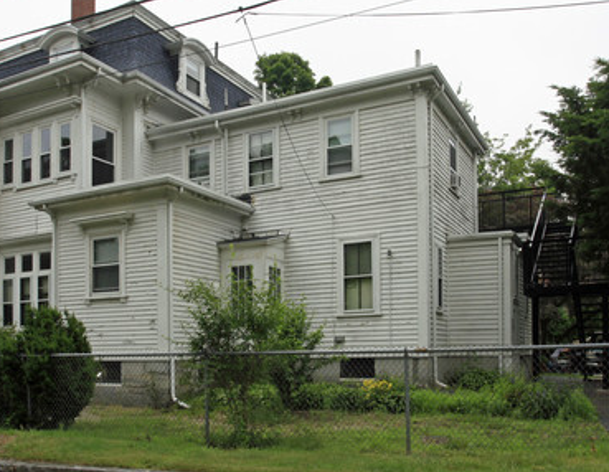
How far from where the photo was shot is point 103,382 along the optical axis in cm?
1606

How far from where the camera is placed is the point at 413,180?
1630 centimetres

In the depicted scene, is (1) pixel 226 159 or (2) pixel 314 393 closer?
(2) pixel 314 393

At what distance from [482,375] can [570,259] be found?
608cm

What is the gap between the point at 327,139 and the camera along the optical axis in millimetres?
17362

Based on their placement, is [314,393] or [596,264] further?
[596,264]

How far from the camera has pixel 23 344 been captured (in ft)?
34.4

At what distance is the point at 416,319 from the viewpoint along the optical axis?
1593 centimetres

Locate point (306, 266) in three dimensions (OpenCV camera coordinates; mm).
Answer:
(19, 701, 17228)

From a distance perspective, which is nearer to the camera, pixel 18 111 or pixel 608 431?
pixel 608 431

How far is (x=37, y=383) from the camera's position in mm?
10555

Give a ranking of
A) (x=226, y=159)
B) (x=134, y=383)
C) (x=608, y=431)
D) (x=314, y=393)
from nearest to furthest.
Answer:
(x=608, y=431) < (x=314, y=393) < (x=134, y=383) < (x=226, y=159)

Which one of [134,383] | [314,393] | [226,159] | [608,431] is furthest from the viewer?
[226,159]

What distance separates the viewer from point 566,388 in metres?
9.65

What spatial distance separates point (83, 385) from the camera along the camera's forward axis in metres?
10.7

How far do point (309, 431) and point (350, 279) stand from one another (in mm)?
7467

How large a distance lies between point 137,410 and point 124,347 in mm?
2912

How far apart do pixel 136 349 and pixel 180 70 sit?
371 inches

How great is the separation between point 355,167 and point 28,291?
9.01 meters

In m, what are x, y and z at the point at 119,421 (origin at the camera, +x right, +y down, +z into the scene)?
(-2.90, 2.91, 11.43)

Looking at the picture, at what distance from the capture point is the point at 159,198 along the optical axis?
1585cm

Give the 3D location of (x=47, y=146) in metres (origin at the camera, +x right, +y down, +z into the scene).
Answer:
(-6.82, -2.38, 18.88)

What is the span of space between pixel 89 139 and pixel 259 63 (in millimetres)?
19825
